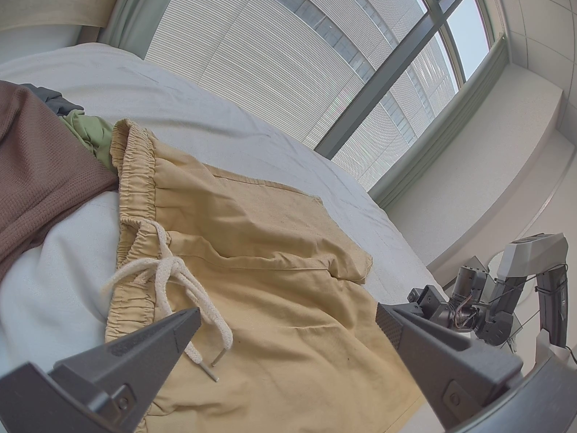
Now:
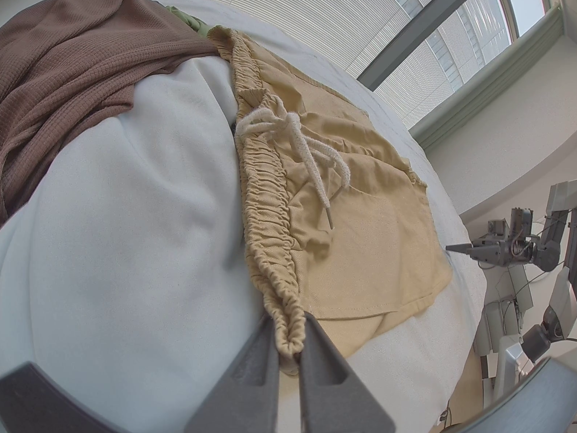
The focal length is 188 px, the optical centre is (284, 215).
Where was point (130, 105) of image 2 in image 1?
moved
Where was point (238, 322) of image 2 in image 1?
out of view
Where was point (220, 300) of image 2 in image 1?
out of view
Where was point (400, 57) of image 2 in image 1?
[354, 124]
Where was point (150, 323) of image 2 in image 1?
out of view
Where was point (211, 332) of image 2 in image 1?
out of view
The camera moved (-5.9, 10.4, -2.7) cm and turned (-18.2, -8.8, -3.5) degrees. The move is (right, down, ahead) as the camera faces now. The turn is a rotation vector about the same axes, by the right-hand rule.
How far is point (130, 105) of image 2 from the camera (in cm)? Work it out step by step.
Match in image 1: it moved, so can't triangulate
Depth ~ 8.0 cm
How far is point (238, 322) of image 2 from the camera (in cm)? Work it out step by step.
Match in image 1: out of view, so can't triangulate
Depth ~ 7.8 cm
